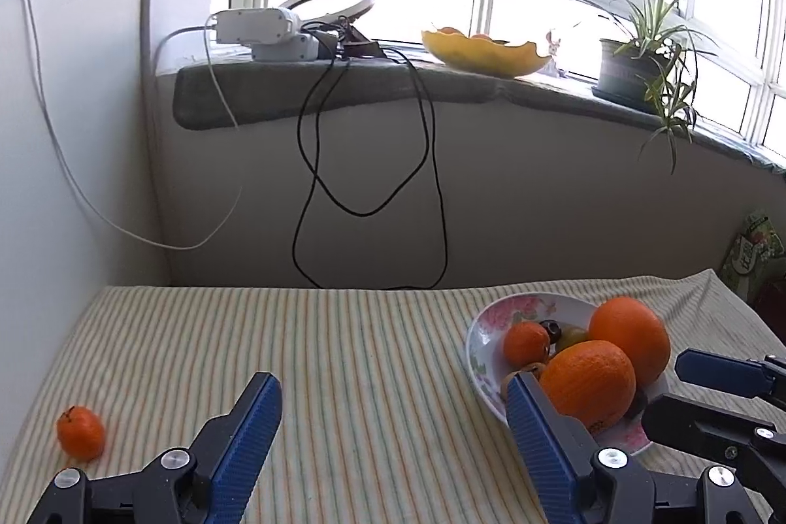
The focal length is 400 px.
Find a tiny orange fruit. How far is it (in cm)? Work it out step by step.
Position in the image: (526, 342)
Endpoints: (502, 349), (549, 337)
Span in the image = √((549 - 502)² + (349 - 337)²) = 49 px
Actual span ≈ 3.8 cm
Depth = focal length · actual span / span in the image = 400 · 3.8 / 49 = 31.0 cm
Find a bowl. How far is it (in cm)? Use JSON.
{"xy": [483, 347], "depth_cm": 30.0}
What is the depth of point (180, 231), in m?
0.516
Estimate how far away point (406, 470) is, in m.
0.234
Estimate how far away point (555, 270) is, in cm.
66.6
